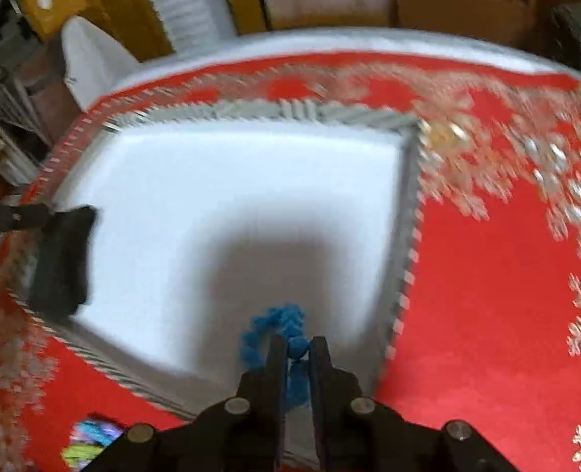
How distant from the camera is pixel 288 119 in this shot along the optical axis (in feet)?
0.82

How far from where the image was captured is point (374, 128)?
0.23 metres

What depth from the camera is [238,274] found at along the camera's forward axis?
20.0 cm

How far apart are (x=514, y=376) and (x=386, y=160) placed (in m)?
0.18

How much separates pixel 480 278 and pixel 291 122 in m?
0.19

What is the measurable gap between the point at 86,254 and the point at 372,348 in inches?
9.74

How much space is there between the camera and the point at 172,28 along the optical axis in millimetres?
869

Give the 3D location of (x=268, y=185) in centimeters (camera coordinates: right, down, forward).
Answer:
(-1.7, -3.9, 23.6)

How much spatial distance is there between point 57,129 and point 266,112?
105.5cm

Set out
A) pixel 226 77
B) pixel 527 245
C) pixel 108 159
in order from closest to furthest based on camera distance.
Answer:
pixel 527 245
pixel 108 159
pixel 226 77

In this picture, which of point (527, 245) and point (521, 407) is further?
point (527, 245)

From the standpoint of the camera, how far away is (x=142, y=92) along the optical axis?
0.41 m

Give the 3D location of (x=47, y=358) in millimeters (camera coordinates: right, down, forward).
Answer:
(-214, 101, 196)

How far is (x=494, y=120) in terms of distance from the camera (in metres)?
0.24

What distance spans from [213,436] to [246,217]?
0.17 m

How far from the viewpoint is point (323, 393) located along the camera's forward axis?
8.5cm

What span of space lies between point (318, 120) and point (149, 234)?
16.4cm

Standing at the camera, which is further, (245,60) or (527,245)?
(245,60)

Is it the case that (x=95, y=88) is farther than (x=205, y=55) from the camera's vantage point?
Yes

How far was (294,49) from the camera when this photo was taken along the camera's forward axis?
0.38m

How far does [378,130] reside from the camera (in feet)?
0.74

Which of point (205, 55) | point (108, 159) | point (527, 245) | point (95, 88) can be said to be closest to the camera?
point (527, 245)

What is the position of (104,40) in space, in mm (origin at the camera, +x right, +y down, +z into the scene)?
(-535, -586, 656)
